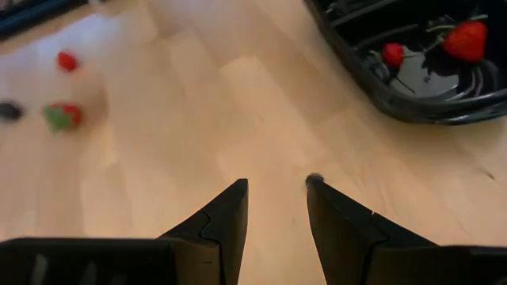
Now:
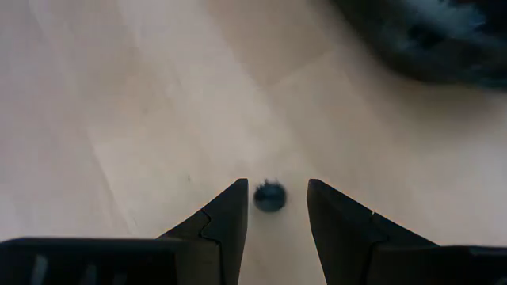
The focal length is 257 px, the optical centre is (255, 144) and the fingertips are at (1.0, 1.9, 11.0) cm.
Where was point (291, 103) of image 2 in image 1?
[328, 134]
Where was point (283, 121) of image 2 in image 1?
[324, 144]
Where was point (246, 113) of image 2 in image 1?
[301, 139]
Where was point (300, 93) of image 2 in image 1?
[334, 129]
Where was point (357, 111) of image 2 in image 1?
[369, 139]
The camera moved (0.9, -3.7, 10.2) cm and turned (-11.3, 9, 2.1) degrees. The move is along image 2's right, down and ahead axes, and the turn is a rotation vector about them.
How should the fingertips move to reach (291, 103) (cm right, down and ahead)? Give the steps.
In image 1: (328, 134)
Lens distortion: small
With the camera's turn undone = (328, 134) rotated by (11.3, -9, -2.1) degrees = (286, 81)
Disparity in y = 81 - 103 = -22 px
Pixels from centre = 81 - 144 = -63 px
Depth = (focal length × move down - pixels from centre × move ahead) / disparity = (257 × (-3.7) - (-63) × 10.2) / (-22) = (-950.9 - (-642.6)) / (-22) = -308.3 / (-22) = 14.0 cm
Right of the camera = (x - centre x) × depth / focal length = (291 - 255) × 14.0 / 257 = 2.0 cm
Down from the camera = (y - centre y) × depth / focal length = (103 - 144) × 14.0 / 257 = -2.2 cm
Offset = (right, down, depth) - fingertips = (2.0, -2.2, 14.0) - (1.0, 1.9, 11.0) = (1.0, -4.1, 3.0) cm
Would the fingertips close on that exact spot? no
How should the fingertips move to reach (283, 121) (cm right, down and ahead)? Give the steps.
In image 1: (324, 144)
Lens distortion: small
With the camera's turn undone = (324, 144) rotated by (11.3, -9, -2.1) degrees = (282, 92)
Disparity in y = 92 - 121 = -29 px
Pixels from centre = 92 - 144 = -52 px
Depth = (focal length × move down - pixels from centre × move ahead) / disparity = (257 × (-3.7) - (-52) × 10.2) / (-29) = (-950.9 - (-530.4)) / (-29) = -420.5 / (-29) = 14.5 cm
Right of the camera = (x - centre x) × depth / focal length = (283 - 255) × 14.5 / 257 = 1.6 cm
Down from the camera = (y - centre y) × depth / focal length = (121 - 144) × 14.5 / 257 = -1.3 cm
Offset = (right, down, depth) - fingertips = (1.6, -1.3, 14.5) - (1.0, 1.9, 11.0) = (0.6, -3.2, 3.5) cm
Would the fingertips close on that exact spot? no
